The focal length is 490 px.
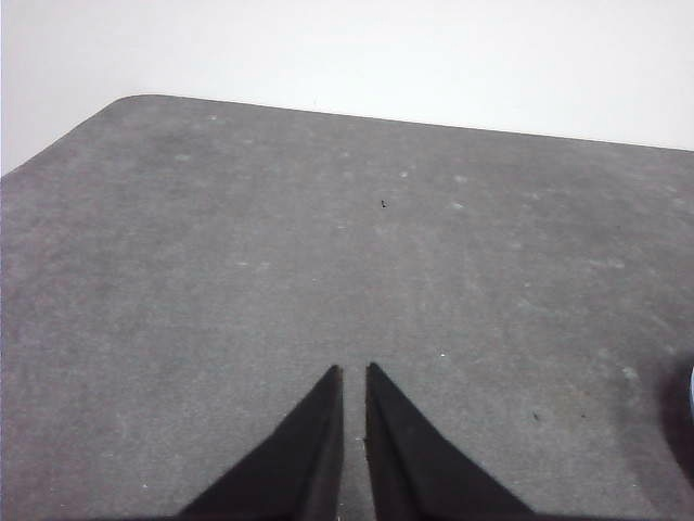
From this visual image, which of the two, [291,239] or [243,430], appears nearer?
[243,430]

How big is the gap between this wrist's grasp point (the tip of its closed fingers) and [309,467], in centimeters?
4.6

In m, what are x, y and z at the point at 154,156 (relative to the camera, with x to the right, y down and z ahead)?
(-0.210, -0.109, 0.518)

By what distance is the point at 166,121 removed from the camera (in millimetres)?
612

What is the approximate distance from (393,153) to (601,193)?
9.58 inches

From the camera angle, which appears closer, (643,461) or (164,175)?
(643,461)

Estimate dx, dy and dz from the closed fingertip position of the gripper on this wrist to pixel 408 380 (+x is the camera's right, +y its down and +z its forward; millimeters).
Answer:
(30, 40, 165)

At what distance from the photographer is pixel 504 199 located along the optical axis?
523 mm

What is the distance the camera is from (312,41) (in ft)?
2.13

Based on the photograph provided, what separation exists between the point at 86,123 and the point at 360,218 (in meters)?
0.36

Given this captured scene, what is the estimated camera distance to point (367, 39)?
0.65 meters

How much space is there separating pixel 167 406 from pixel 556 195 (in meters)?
0.45

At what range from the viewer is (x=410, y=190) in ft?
1.70

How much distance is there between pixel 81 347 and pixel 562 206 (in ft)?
1.50

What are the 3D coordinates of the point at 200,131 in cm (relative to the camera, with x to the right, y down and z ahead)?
(-18.7, -15.6, 59.5)

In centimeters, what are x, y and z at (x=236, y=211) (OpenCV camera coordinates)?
(-10.5, -4.5, 43.8)

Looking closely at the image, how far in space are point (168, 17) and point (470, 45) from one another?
392mm

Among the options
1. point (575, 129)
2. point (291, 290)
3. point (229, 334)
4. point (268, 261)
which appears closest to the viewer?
point (229, 334)

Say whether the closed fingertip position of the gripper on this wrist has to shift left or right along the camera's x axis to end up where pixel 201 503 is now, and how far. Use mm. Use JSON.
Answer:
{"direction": "left", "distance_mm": 23}

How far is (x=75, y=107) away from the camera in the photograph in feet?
2.26

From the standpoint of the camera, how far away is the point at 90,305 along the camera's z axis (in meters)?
0.32

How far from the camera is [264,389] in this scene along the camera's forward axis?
272 millimetres

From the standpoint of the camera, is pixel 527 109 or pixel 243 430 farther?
pixel 527 109

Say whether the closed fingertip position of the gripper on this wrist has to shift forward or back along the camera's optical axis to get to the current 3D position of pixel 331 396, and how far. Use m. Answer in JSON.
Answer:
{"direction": "back", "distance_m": 0.021}

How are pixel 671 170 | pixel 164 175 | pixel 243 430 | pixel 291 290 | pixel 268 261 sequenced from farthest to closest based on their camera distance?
pixel 671 170 → pixel 164 175 → pixel 268 261 → pixel 291 290 → pixel 243 430

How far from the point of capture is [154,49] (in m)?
0.65

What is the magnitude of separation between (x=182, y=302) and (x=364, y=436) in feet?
0.50
